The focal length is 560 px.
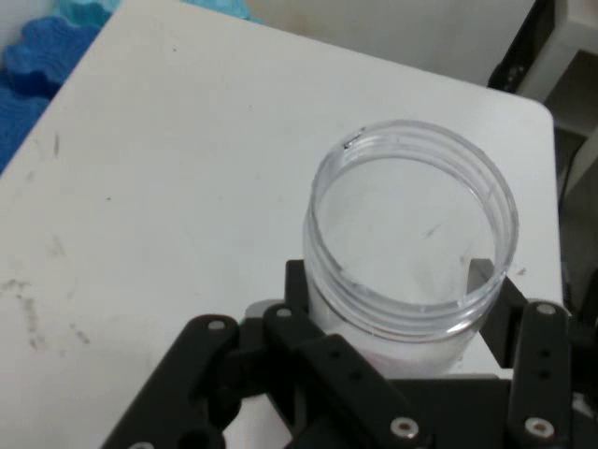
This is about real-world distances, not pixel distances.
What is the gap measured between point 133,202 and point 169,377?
49.1 centimetres

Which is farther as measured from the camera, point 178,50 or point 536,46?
point 536,46

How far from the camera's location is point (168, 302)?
0.532 meters

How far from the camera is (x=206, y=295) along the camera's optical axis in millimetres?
541

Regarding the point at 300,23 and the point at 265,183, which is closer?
the point at 265,183

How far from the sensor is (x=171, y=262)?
1.820 feet

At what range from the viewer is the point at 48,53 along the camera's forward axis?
0.716 m

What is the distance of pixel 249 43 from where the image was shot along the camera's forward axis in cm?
74.5

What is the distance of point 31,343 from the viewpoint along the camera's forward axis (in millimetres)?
493

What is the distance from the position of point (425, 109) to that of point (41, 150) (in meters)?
0.457

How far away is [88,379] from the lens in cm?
48.4

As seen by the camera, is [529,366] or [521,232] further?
[521,232]

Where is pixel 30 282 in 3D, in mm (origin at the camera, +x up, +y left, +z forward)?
(-53, 247, 524)

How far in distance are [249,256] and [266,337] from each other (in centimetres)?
42.6

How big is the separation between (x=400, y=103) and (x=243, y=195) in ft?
0.836

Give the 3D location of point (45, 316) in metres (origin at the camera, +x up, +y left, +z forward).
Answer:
(-0.083, 0.226, 0.508)

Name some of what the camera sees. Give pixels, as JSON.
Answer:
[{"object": "jar", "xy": [411, 242]}]

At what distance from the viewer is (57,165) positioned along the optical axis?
1.961 feet
